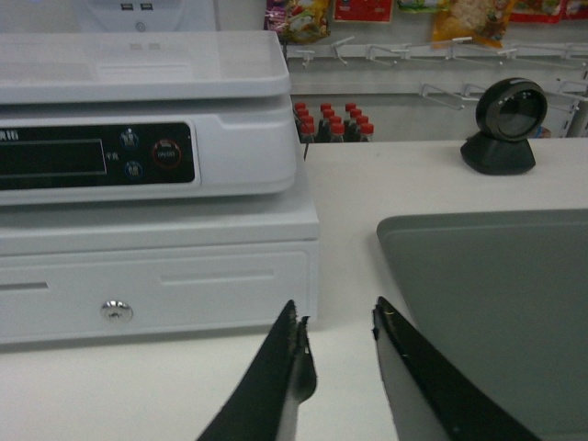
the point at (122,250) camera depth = 25 cm.
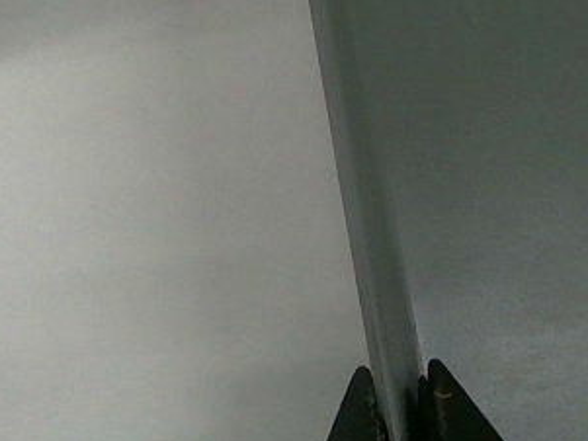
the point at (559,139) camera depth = 12 cm.
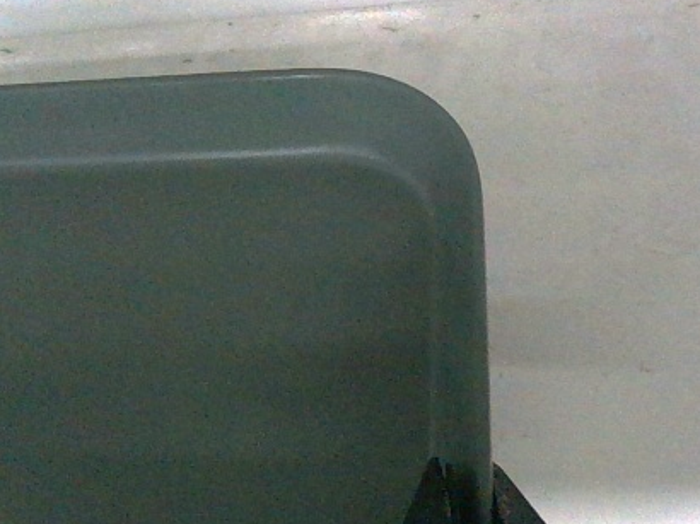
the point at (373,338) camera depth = 12 cm.
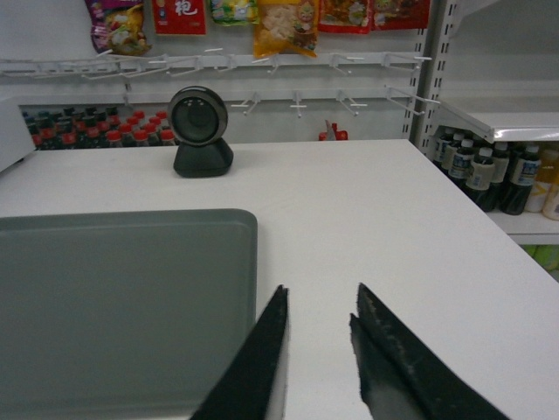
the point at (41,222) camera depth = 44 cm.
